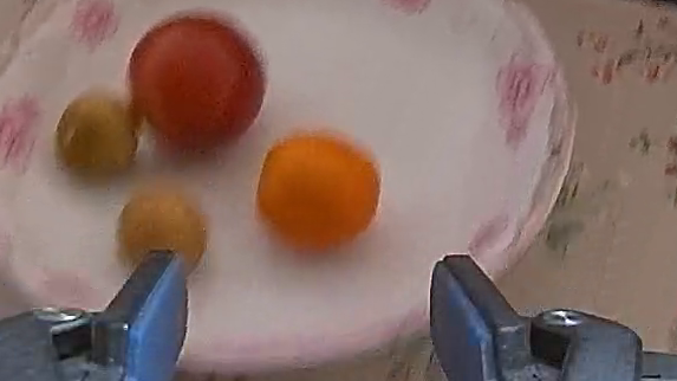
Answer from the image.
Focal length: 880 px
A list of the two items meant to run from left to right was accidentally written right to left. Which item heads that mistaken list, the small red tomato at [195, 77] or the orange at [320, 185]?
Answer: the orange
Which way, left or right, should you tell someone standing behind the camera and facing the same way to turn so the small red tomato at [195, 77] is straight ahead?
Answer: left
